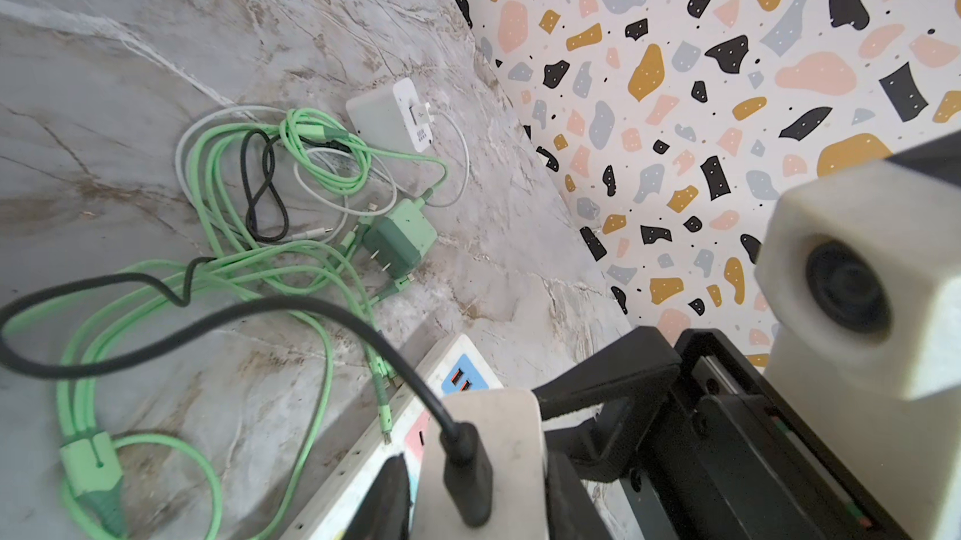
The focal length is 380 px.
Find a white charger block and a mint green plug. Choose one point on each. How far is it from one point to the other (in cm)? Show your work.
White charger block: pixel (391, 115), depth ≈ 29.4 cm
Mint green plug: pixel (405, 237), depth ≈ 29.0 cm
Gap in the image plane ≈ 8.8 cm
Depth gap = 29.4 − 29.0 = 0.4 cm
Straight-line distance = √(gap in the image plane² + depth gap²) = √(8.8² + 0.4²) = 8.8 cm
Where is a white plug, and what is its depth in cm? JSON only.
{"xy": [510, 496], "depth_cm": 8.9}
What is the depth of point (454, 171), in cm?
40.2
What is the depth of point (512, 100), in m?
0.617
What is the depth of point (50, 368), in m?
0.158
